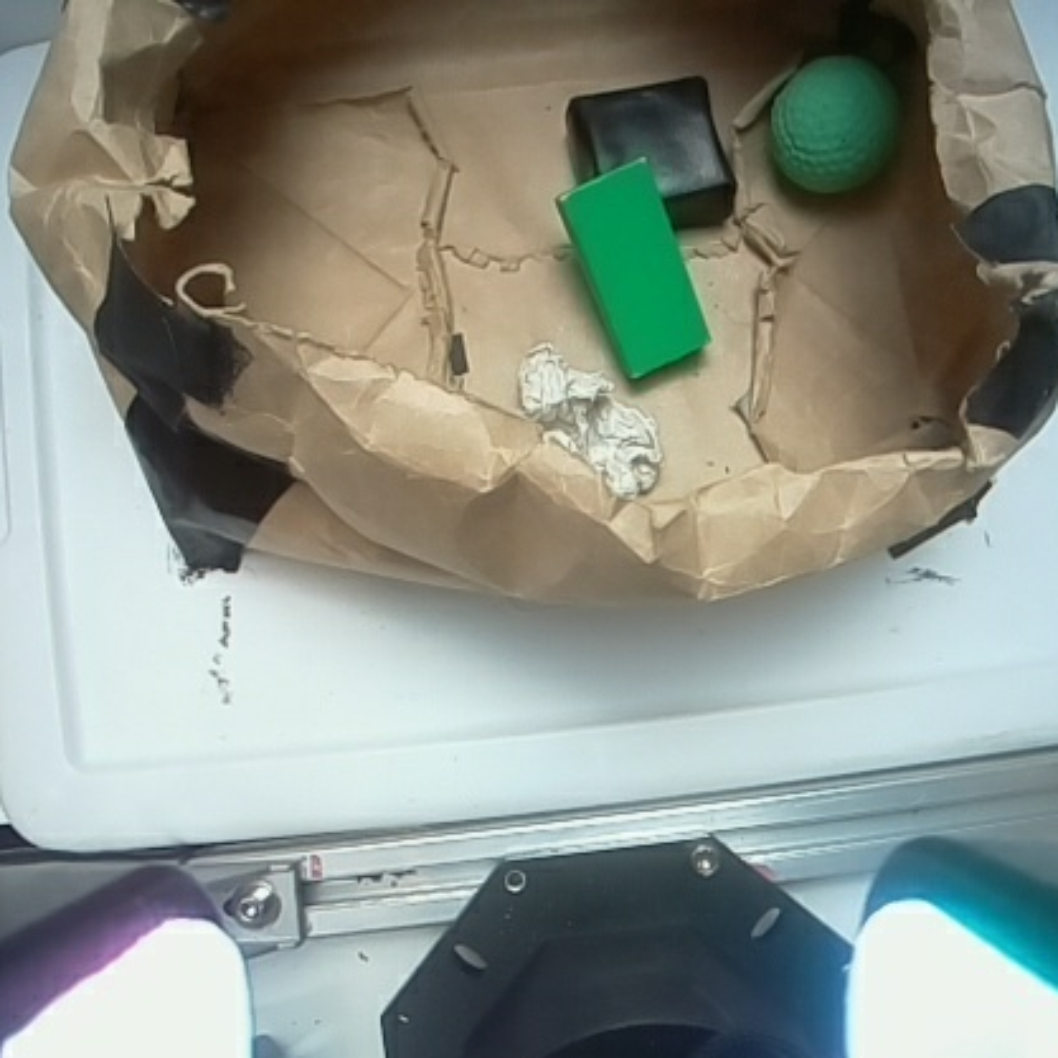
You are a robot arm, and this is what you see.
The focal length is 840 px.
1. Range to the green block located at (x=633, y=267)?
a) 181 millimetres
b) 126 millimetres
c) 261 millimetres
c
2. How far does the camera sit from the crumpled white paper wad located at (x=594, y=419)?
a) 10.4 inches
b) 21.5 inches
a
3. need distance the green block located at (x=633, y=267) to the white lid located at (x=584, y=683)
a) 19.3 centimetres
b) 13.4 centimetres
b
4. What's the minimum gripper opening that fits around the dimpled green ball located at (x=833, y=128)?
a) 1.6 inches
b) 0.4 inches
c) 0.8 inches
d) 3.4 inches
a
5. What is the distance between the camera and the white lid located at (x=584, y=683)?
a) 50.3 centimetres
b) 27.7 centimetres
b
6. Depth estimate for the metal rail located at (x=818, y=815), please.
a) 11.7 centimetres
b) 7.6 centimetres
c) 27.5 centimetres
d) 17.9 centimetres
c
